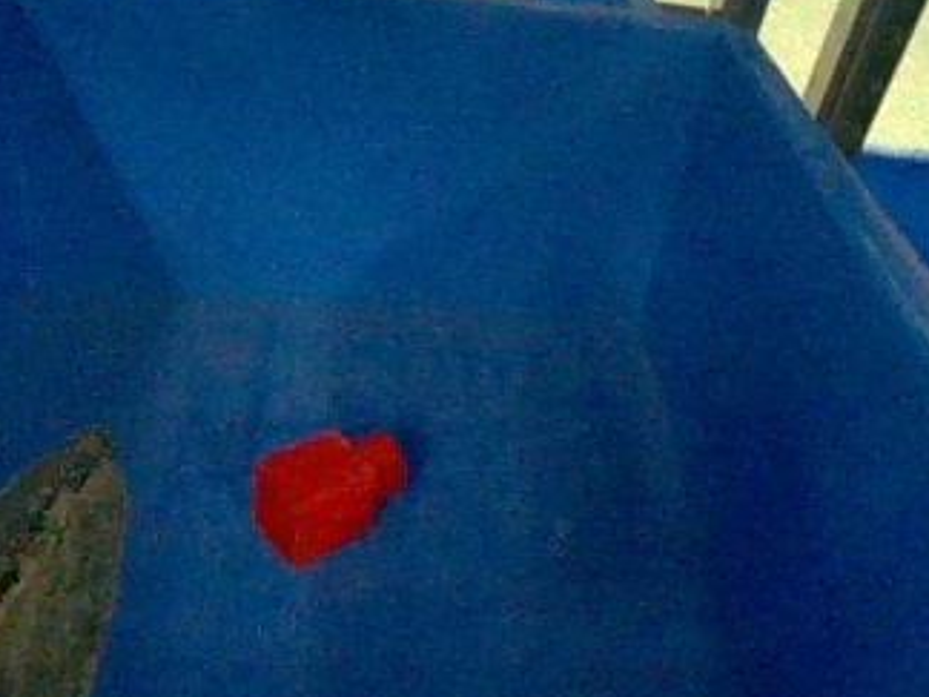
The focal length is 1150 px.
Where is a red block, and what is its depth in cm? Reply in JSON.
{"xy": [328, 494], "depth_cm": 43.7}
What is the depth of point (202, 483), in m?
0.475
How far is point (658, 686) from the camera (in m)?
0.420
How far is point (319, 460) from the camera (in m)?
0.448
